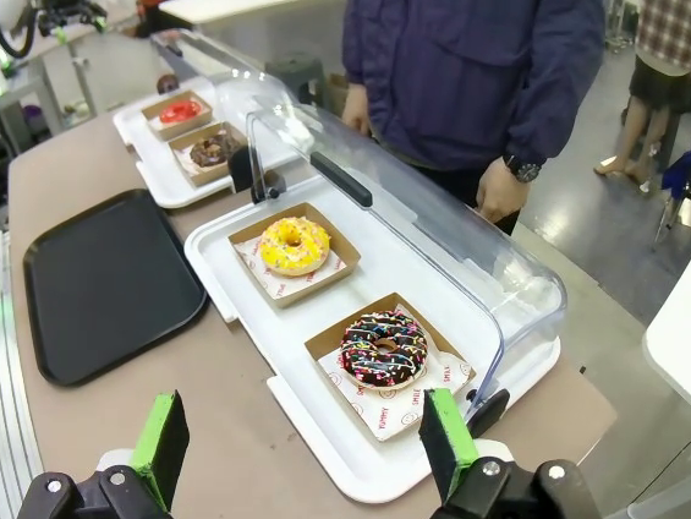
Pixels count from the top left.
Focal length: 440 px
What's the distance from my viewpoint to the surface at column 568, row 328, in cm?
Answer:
~148.1 centimeters.
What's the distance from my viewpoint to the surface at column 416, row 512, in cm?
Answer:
~37.2 centimeters.
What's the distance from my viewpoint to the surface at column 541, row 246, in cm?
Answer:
~176.5 centimeters.
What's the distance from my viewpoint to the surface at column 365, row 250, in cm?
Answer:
~61.6 centimeters.
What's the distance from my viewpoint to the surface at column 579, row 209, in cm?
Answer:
~193.6 centimeters.
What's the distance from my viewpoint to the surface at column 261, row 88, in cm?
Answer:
~62.1 centimeters.
